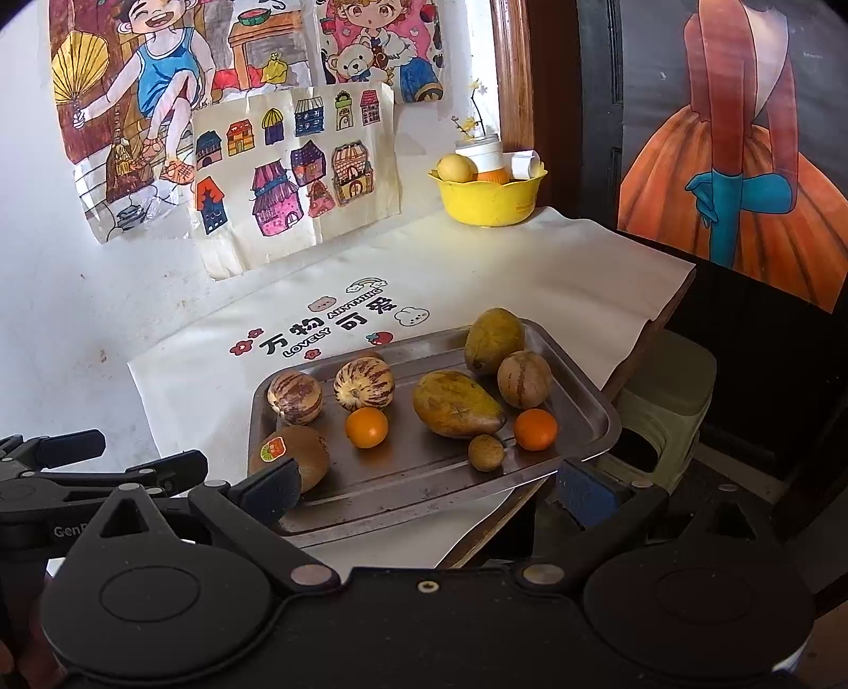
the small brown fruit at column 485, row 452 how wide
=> 2.8 cm
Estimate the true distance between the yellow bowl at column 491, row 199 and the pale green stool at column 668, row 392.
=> 49.7 cm
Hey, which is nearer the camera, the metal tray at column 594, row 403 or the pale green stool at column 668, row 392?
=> The metal tray
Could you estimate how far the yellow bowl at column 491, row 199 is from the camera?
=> 60.8 cm
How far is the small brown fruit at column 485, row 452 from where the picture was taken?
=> 28.7 cm
